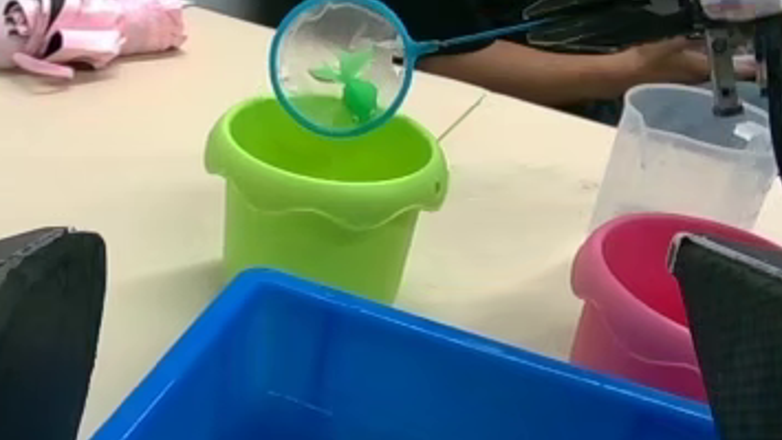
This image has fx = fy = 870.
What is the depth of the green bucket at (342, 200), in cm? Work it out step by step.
Real span ≈ 8.6 cm
Edge pixels: (225, 180), (416, 213)
Apparent span = √((416 − 225)² + (213 − 180)²) = 194 px
Distance = focal length × real span / apparent span = 870 × 8.6 / 194 = 38.6 cm
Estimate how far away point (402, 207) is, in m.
0.381
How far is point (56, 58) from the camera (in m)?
0.668
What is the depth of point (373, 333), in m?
0.322
